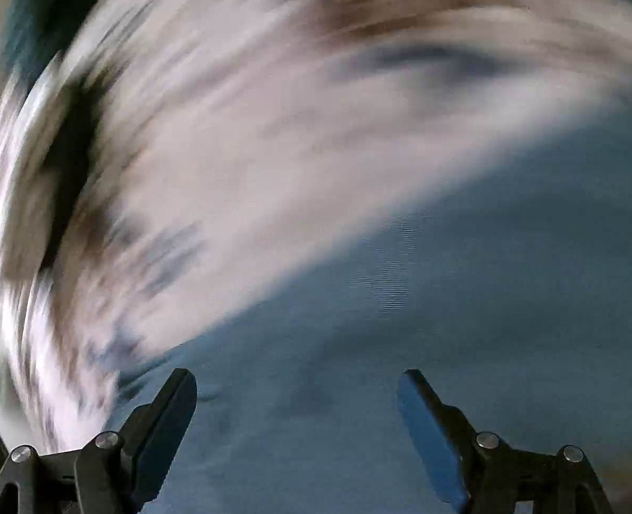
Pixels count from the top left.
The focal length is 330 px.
Q: Determine whether the spot at pixel 466,394 is positioned at a distance of less than 9 inches from the camera.
A) Yes
B) No
A: A)
Q: Give me the depth of the spot at pixel 135,490.
A) 1.2 inches
B) 3.4 inches
C) 5.6 inches
D) 2.1 inches
A: D)
Q: is the camera less than 2 inches away from the spot at pixel 180,389
A) No
B) Yes
A: A)
Q: Need depth of the spot at pixel 55,132 from the camera.
A) 8.9 inches
B) 4.1 inches
A: A)
Q: Give me the range from the camera to the spot at pixel 23,190.
A) 14.8 inches
B) 10.0 inches
C) 22.0 inches
A: B)
Q: distance from camera to the spot at pixel 31,205?
A) 17.3 inches
B) 10.1 inches
A: B)
Q: How far away does the spot at pixel 36,168 sit from the point where this was shot?
A) 54.8 inches
B) 30.7 inches
C) 9.6 inches
D) 17.2 inches
A: C)
